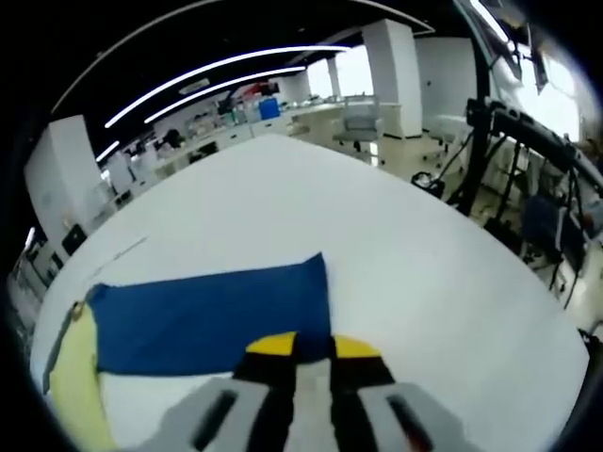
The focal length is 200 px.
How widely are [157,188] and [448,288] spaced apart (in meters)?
0.924

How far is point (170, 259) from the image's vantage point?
233 millimetres

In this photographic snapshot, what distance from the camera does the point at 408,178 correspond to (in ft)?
6.058

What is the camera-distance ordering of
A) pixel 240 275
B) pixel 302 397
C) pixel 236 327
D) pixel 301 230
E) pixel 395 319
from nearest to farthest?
pixel 302 397 < pixel 395 319 < pixel 236 327 < pixel 240 275 < pixel 301 230

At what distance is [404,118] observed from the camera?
2887mm

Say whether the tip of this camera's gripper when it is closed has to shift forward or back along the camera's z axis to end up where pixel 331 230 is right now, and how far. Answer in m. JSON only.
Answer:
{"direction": "forward", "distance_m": 0.081}

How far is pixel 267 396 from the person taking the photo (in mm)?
52

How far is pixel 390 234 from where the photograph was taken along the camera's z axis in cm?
18.3

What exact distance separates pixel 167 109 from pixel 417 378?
6.687 metres

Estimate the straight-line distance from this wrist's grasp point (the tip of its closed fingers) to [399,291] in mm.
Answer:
56

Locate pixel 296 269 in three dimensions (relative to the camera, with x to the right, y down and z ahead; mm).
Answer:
(-13, 26, 180)

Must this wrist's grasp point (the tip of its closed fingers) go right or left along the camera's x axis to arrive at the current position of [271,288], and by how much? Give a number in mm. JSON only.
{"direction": "left", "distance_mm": 45}

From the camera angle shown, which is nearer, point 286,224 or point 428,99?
point 286,224

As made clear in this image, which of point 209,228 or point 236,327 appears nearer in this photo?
point 236,327

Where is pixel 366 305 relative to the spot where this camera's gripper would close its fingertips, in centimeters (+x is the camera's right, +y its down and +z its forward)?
(2.8, -1.1, 0.2)

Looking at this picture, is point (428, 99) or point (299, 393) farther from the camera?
point (428, 99)

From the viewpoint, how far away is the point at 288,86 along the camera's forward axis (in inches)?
167.14

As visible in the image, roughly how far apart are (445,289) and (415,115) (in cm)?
427.5

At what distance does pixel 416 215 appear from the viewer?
0.640 ft

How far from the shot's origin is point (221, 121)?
4.337 meters

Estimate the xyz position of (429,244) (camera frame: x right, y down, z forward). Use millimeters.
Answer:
(107, 2, 157)

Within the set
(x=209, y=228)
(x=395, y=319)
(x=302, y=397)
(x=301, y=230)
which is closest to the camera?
(x=302, y=397)

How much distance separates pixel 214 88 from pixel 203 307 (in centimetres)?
643.4

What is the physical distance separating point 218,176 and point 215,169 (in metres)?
0.109

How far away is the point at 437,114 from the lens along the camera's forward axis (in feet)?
9.437

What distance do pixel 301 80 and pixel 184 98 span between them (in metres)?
3.445

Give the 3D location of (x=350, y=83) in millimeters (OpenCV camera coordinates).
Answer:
(983, -3880, 3634)
